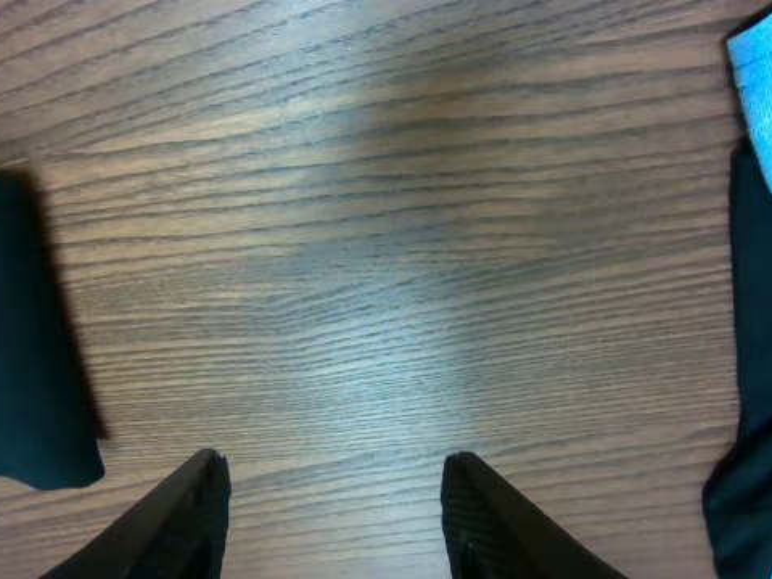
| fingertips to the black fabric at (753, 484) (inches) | 9.0 |
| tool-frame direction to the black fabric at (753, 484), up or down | down |
